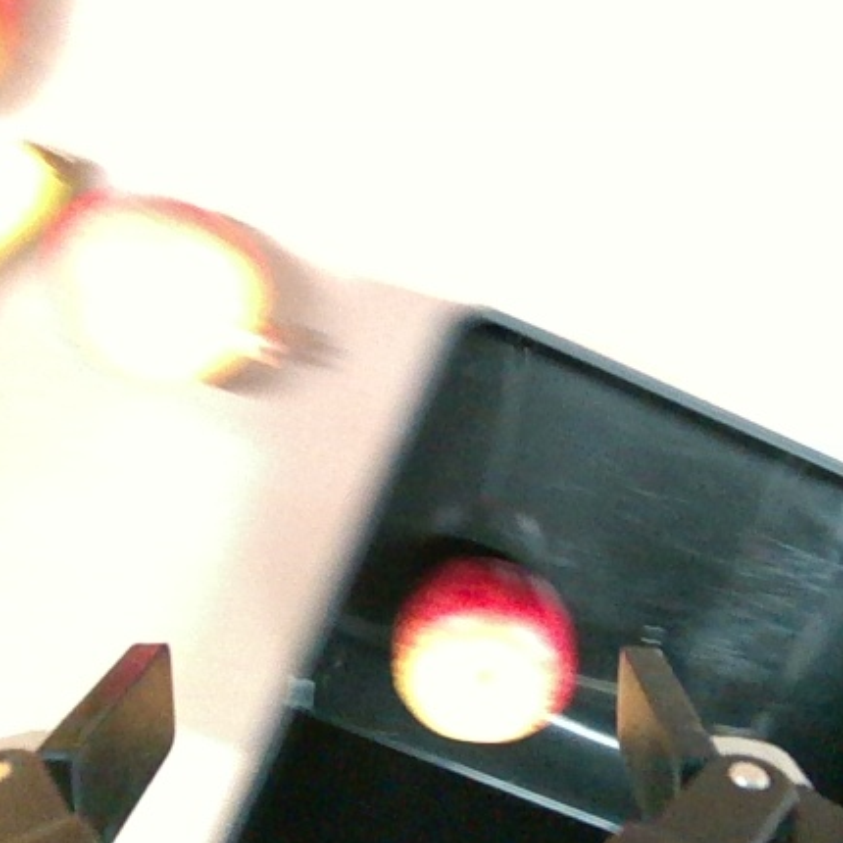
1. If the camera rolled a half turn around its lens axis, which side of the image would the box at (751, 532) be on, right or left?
left
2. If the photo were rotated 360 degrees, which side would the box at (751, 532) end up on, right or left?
right
